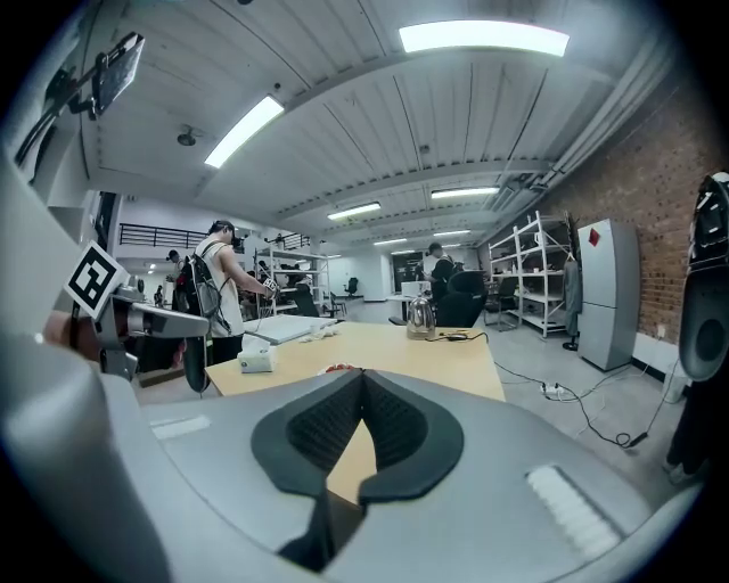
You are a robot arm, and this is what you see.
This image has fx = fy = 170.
the spot at pixel x=440, y=355 observed depth = 0.6 m
the spot at pixel x=398, y=207 observed depth = 4.0 m
the spot at pixel x=235, y=164 observed depth = 1.8 m
the spot at pixel x=423, y=282 observed depth = 2.7 m
